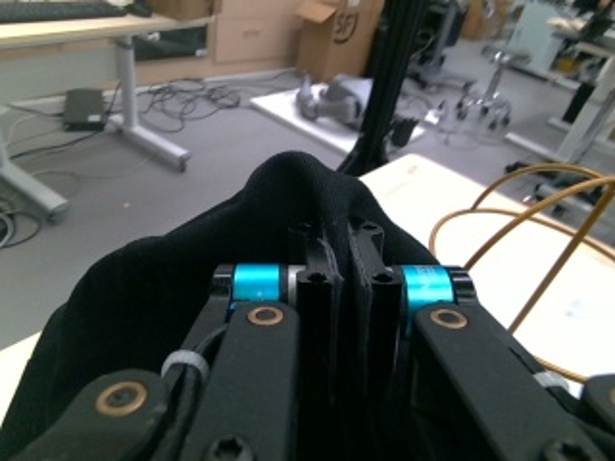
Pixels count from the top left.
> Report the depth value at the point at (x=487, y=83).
11 feet.
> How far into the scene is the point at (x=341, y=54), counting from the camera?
10 feet.
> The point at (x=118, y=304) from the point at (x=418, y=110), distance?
10 feet.
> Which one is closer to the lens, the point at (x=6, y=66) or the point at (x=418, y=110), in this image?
The point at (x=6, y=66).
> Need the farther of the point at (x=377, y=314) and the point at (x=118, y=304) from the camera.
The point at (x=118, y=304).
